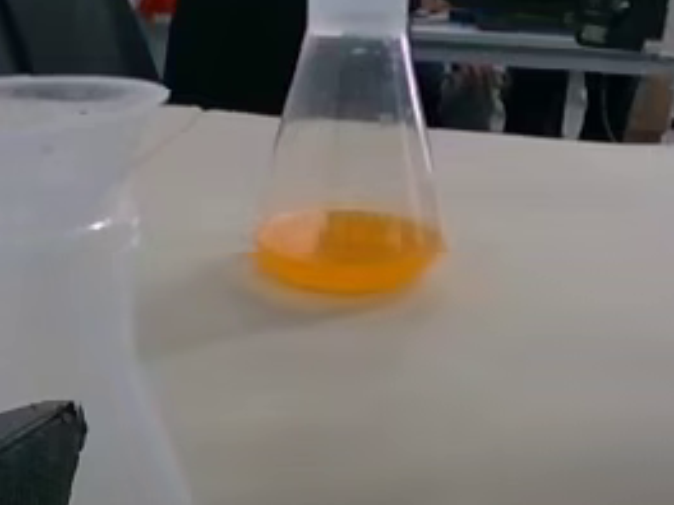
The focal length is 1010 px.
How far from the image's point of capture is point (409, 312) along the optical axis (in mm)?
477

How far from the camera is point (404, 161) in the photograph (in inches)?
16.96

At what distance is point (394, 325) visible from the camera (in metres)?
0.46

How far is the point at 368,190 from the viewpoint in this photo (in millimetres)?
430

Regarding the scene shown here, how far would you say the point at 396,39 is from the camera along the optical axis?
1.293ft

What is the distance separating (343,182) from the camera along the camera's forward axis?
0.43 metres

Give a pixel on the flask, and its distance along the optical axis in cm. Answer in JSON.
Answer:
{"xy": [345, 121], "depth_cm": 41.0}
